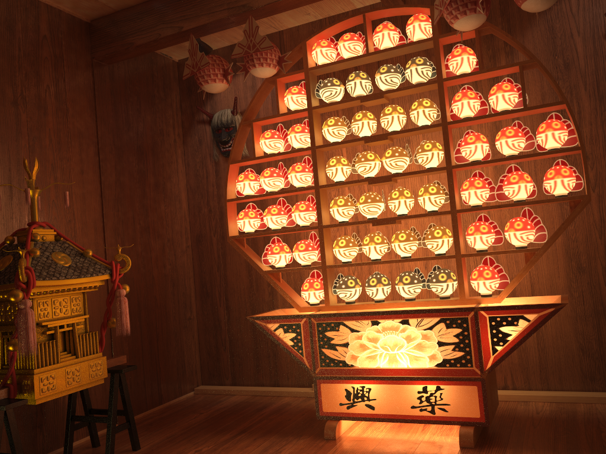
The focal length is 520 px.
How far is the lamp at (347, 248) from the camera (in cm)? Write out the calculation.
Edges: (345, 235), (345, 263)
Real span ≈ 15.4 cm
Span in pixels = 263 - 235 = 28 px
Distance from the camera = focal length × real span / span in pixels = 520 × 15.4 / 28 = 286.0 cm
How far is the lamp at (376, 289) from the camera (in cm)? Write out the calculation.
Edges: (368, 277), (387, 296)
Real span ≈ 14.3 cm
Span in pixels = √((387 - 368)² + (296 - 277)²) = 27 px
Distance from the camera = focal length × real span / span in pixels = 520 × 14.3 / 27 = 275.4 cm
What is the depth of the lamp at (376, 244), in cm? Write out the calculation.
Edges: (366, 235), (384, 255)
Real span ≈ 14.1 cm
Span in pixels = √((384 - 366)² + (255 - 235)²) = 27 px
Distance from the camera = focal length × real span / span in pixels = 520 × 14.1 / 27 = 271.6 cm
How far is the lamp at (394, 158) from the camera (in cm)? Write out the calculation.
Edges: (381, 158), (411, 158)
Real span ≈ 15.6 cm
Span in pixels = 411 - 381 = 30 px
Distance from the camera = focal length × real span / span in pixels = 520 × 15.6 / 30 = 270.4 cm
